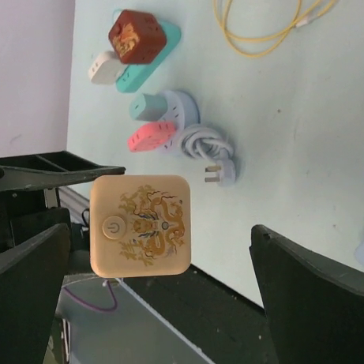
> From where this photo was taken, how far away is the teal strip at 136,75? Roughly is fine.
about 52 cm
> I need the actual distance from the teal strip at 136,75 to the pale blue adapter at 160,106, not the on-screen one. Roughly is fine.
about 11 cm
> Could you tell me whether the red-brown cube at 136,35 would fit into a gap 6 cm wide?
nope
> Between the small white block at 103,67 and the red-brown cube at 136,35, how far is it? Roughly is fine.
about 10 cm
